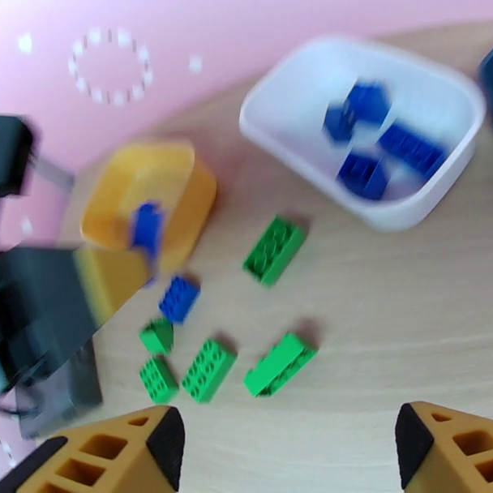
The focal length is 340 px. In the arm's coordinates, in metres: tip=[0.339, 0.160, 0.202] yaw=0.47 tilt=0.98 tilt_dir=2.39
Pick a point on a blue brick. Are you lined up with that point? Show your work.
Blue brick: at (180, 295)
Going straight down, the gripper lands at: (397, 403)
Offset right in the picture ≈ -0.223 m
Offset up in the picture ≈ 0.120 m
Picture right, in the arm's axes = (cos(yaw), sin(yaw)) = (cos(0.47), sin(0.47)) = (0.892, 0.453)
Picture up, in the arm's axes = (-sin(yaw), cos(yaw)) = (-0.453, 0.892)
Move = offset right · picture right + offset up · picture up = -0.223 · (0.892, 0.453) + 0.120 · (-0.453, 0.892) = (-0.253, 0.006) m
Target = tip + move = (0.339, 0.160) + (-0.253, 0.006) = (0.086, 0.166) m
Length of the move = √((-0.253)² + 0.006²) = 0.253 m
Lined up (within 0.02 m)? 0.253 ≥ 0.02, so no
